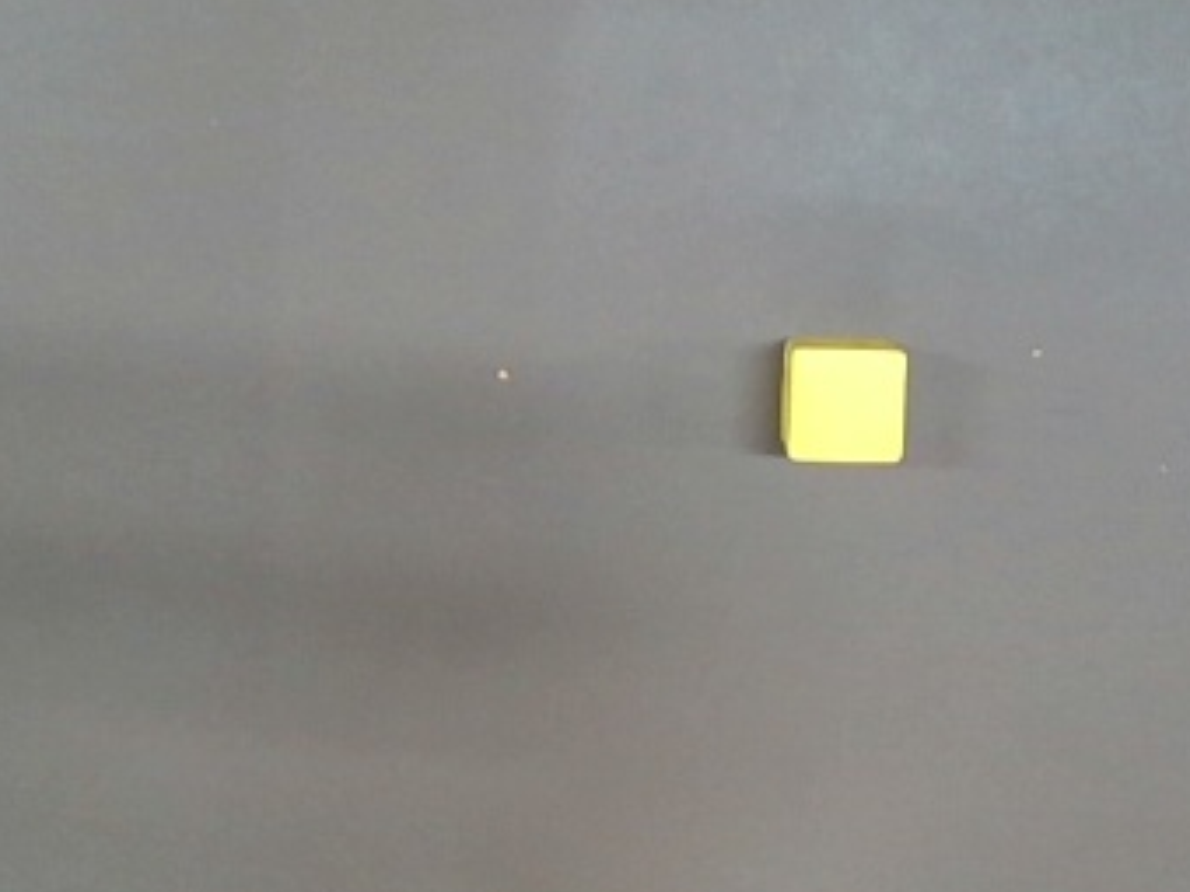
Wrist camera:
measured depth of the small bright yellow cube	583 millimeters
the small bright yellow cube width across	52 millimeters
